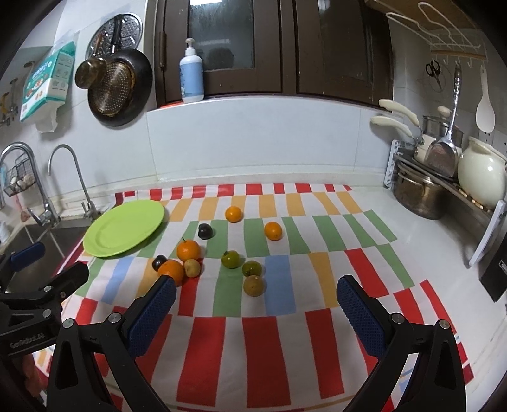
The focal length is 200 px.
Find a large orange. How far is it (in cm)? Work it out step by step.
Pixel: (189, 249)
Opposite edges: (188, 239), (188, 259)
Size in pixels = 259 - 239 = 20 px
Physical size: about 3.1 cm
Depth = focal length * physical size / size in pixels = 200 * 3.1 / 20 = 31.0 cm
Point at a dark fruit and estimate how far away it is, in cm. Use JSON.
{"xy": [205, 232], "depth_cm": 34.3}
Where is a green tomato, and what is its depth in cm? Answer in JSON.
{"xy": [231, 256], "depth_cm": 28.2}
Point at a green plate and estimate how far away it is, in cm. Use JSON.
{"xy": [122, 228], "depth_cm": 37.7}
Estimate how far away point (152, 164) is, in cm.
48.1
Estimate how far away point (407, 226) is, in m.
0.368
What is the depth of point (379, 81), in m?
0.427
